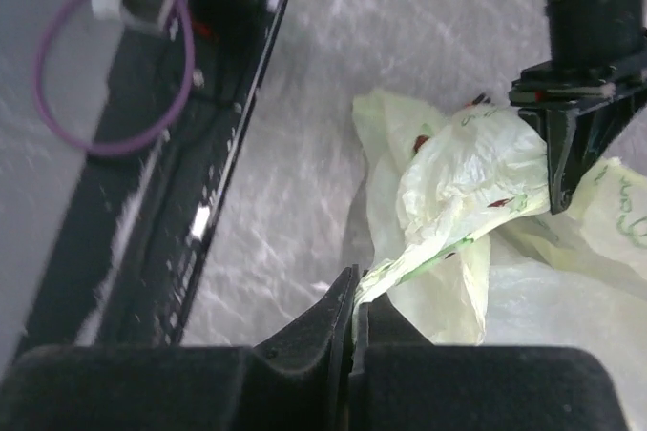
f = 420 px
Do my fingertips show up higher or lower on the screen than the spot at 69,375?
In the photo, the fingertips appear higher than the spot at 69,375.
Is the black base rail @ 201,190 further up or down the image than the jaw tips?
In the image, the black base rail @ 201,190 appears further up.
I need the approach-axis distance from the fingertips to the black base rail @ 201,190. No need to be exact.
It's 8 in.
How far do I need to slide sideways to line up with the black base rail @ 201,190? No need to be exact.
6 in left, more or less.
